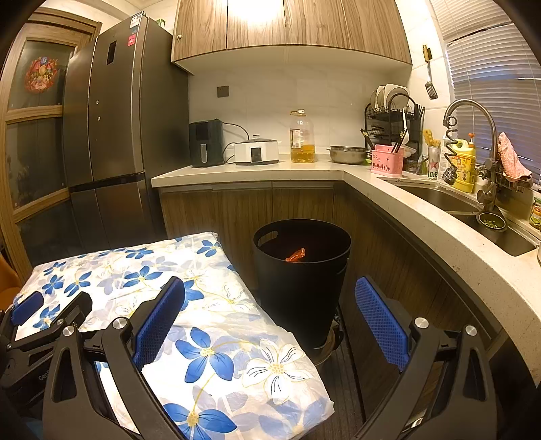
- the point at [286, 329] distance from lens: 44.9 centimeters
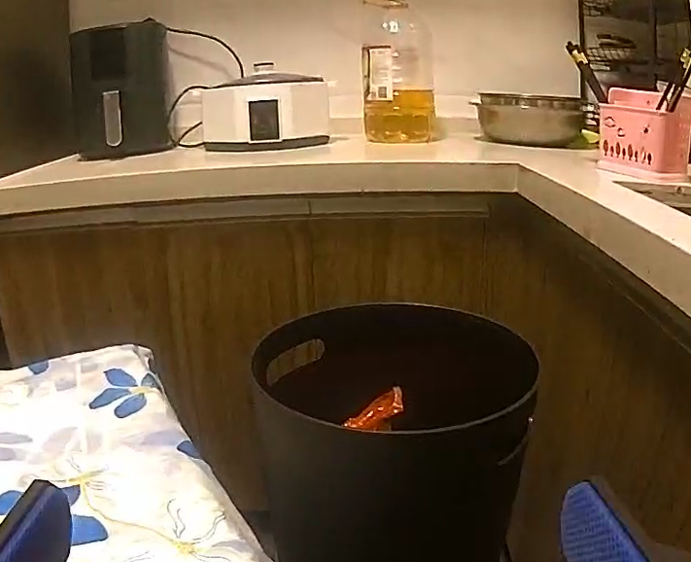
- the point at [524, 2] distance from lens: 136.9 centimeters
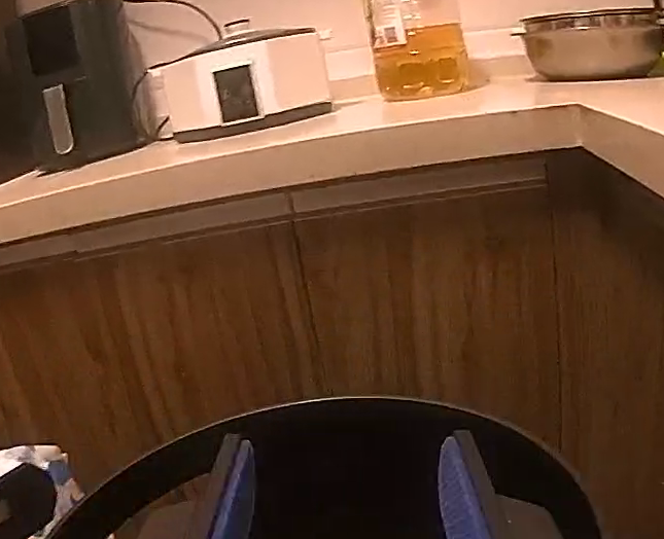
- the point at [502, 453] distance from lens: 26.3 centimeters
